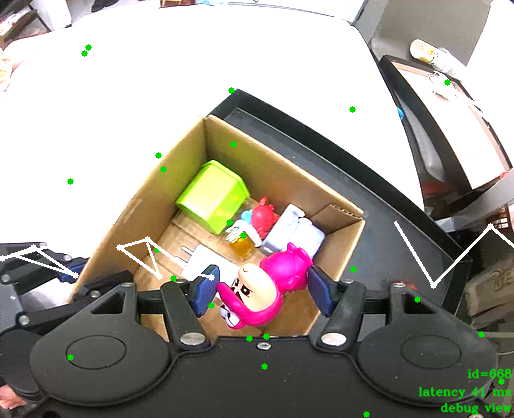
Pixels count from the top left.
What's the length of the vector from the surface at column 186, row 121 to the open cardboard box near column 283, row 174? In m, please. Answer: 0.180
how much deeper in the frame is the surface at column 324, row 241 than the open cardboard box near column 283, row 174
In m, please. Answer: 0.031
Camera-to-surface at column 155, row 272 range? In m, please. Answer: 0.223
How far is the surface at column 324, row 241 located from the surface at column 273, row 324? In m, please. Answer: 0.092
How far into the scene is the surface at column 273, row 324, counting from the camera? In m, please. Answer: 0.207
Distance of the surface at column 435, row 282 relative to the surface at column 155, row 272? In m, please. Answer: 0.367
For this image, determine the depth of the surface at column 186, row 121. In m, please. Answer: 0.290
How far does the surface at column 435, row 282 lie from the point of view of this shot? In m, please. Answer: 0.274
